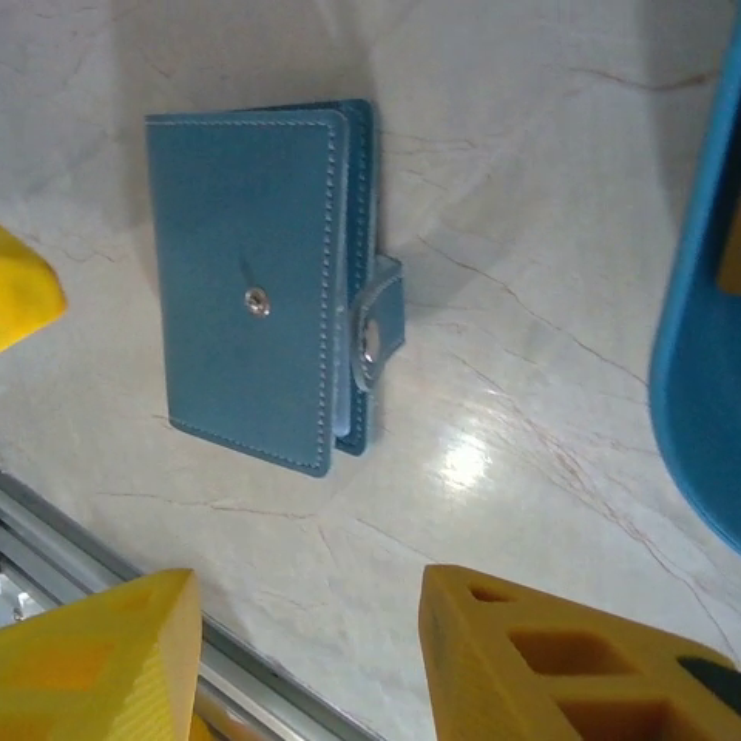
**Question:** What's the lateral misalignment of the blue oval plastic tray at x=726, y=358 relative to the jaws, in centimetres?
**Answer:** Right by 8.9 centimetres.

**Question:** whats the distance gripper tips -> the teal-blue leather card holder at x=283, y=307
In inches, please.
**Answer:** 3.9 inches.

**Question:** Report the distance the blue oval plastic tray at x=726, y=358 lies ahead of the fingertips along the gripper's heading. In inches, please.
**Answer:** 1.9 inches.

